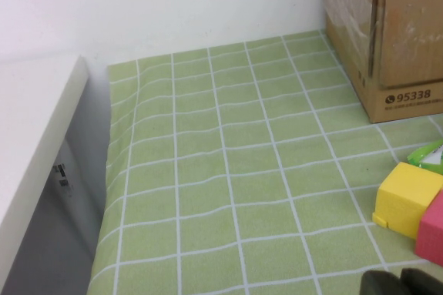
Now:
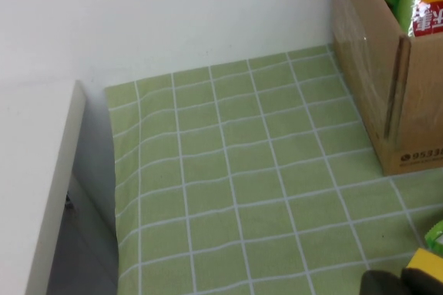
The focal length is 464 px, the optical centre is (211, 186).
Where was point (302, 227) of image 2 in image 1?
[288, 164]
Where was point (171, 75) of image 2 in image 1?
[171, 55]
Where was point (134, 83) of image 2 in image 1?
[135, 61]
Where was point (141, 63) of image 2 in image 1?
[143, 41]
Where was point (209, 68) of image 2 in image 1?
[207, 49]
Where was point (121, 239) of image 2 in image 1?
[109, 184]
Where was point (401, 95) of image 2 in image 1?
[382, 20]
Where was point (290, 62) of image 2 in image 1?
[284, 42]
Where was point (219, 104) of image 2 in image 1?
[215, 74]
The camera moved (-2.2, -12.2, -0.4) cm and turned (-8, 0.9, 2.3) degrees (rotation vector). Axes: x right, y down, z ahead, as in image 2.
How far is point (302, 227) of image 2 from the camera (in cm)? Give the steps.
In image 1: (288, 164)
Lens distortion: small
Without the rotation = (288, 164) rotated by (8, -0.9, -2.3) degrees = (279, 95)
Shift in y = 95 - 227 = -132 px
Pixels from centre = 95 - 186 = -91 px
Depth = (focal length * move down - pixels from centre * move ahead) / shift = (464 * (-12.2) - (-91) * (-0.4)) / (-132) = (-5660.8 - 36.4) / (-132) = -5697.2 / (-132) = 43.2 cm
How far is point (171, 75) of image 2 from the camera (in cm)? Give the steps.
In image 1: (171, 55)
Lens distortion: small
Without the rotation = (171, 55) rotated by (8, -0.9, -2.3) degrees = (155, -17)
Shift in y = -17 - 75 = -92 px
Pixels from centre = -17 - 186 = -203 px
Depth = (focal length * move down - pixels from centre * move ahead) / shift = (464 * (-12.2) - (-203) * (-0.4)) / (-92) = (-5660.8 - 81.2) / (-92) = -5742 / (-92) = 62.4 cm
